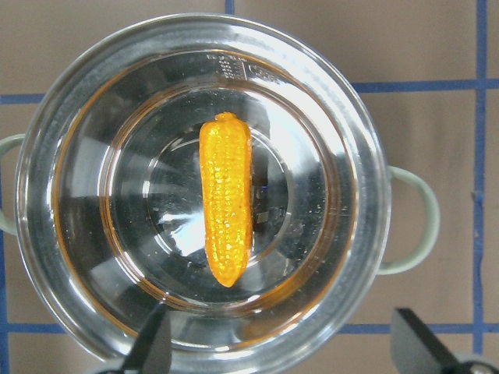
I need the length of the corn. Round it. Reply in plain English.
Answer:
Around 14cm, longest side.
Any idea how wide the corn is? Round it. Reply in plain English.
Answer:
Roughly 4cm.
